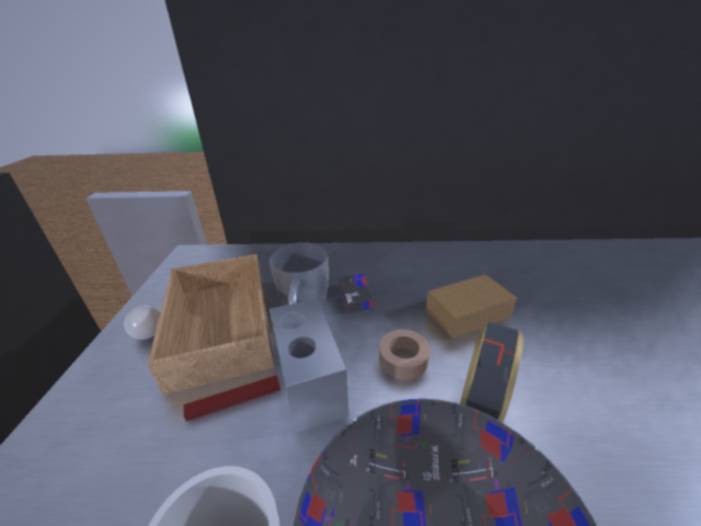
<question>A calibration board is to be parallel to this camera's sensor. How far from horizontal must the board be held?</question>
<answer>57°.</answer>
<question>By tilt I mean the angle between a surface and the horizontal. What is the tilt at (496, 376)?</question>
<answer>46°.</answer>
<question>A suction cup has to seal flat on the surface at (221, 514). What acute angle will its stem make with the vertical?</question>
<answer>84°.</answer>
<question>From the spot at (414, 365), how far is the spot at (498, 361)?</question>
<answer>4 inches.</answer>
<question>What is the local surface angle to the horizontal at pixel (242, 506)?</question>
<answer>84°.</answer>
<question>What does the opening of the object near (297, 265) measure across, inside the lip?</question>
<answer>3 inches.</answer>
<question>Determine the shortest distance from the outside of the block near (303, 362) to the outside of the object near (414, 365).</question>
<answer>2 inches.</answer>
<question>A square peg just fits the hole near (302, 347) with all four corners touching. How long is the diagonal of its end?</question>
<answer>1 inch.</answer>
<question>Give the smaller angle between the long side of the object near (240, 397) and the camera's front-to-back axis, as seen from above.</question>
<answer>70°.</answer>
